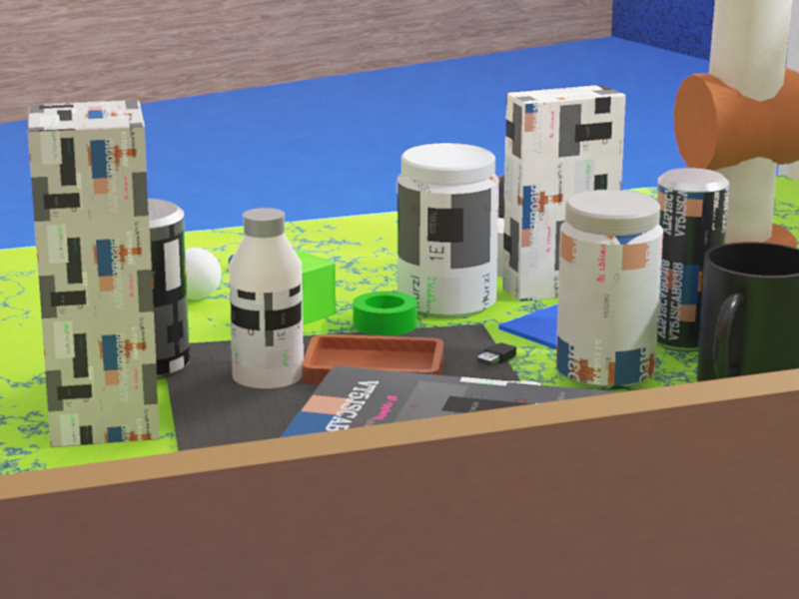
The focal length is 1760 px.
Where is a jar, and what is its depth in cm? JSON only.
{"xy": [447, 230], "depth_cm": 138.7}
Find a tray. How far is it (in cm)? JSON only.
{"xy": [372, 354], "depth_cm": 132.7}
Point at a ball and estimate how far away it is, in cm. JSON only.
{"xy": [201, 274], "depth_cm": 143.6}
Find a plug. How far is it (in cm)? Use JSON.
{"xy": [497, 353], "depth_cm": 131.8}
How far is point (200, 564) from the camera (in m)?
0.650
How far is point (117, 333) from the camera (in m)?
1.164
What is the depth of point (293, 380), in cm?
128.1
